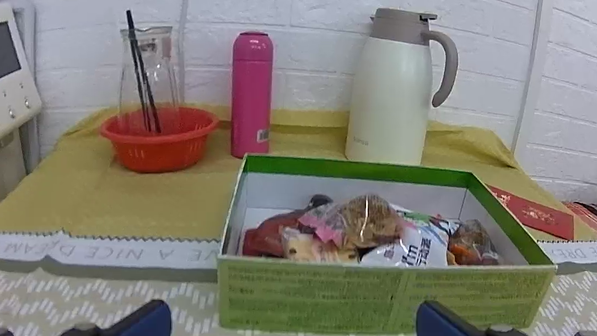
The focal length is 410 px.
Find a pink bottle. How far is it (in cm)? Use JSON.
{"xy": [254, 50], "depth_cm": 58.3}
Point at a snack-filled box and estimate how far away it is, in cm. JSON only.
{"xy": [266, 294], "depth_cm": 29.6}
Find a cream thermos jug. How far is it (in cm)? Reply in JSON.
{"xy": [392, 102], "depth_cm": 60.8}
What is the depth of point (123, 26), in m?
0.616
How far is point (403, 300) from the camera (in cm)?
30.3
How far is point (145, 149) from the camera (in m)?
0.538
